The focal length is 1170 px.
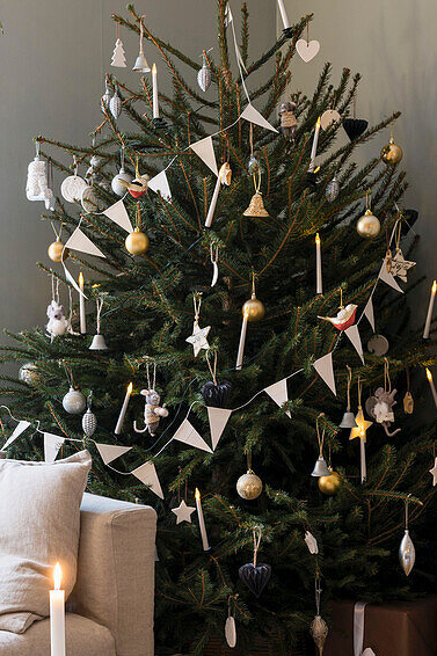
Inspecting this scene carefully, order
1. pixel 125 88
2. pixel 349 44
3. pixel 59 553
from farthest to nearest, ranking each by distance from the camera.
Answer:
pixel 349 44 > pixel 125 88 > pixel 59 553

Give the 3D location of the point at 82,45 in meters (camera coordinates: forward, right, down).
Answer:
(3.81, -0.44, -0.93)

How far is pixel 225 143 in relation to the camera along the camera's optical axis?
307 centimetres

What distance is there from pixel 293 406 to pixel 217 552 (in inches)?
16.6

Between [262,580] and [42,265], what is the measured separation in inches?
46.5

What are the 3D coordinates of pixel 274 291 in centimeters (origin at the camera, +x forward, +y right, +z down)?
(317, 15, -10)

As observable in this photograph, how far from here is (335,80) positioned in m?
3.98

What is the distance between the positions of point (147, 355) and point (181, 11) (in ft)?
4.90

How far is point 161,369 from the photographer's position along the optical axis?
3.21m

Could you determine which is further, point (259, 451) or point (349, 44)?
point (349, 44)

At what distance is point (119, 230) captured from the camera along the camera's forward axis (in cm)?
327

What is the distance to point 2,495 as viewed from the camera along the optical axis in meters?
2.73

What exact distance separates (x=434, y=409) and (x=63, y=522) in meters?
1.37

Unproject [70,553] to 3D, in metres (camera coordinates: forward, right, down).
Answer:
(2.67, -0.34, 0.51)

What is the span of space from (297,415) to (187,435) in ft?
0.98

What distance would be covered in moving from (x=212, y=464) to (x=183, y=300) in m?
0.45

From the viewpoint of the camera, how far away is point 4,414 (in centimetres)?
332

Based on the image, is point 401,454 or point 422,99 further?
point 422,99

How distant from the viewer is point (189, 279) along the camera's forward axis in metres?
3.15

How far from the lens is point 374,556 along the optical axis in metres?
3.12

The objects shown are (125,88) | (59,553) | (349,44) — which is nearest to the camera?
(59,553)

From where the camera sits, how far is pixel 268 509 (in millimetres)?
3086

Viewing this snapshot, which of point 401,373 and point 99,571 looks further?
point 401,373
